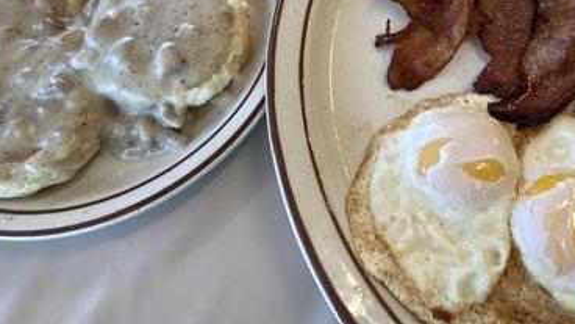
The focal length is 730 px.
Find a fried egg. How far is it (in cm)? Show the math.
Position in the image: (447, 201)
Edge pixels: (444, 107), (449, 312)
Apparent span = sqrt((449 - 444)**2 + (312 - 107)**2) = 205 px
Actual span ~ 8.7 cm
Depth = focal length * actual span / apparent span = 730 * 8.7 / 205 = 31.0 cm
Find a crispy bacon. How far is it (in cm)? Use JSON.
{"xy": [563, 36], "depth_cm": 35.0}
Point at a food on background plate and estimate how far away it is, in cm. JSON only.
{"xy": [67, 57], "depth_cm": 33.7}
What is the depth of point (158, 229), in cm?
33.6
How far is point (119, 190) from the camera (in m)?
0.324
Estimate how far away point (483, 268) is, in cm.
30.0
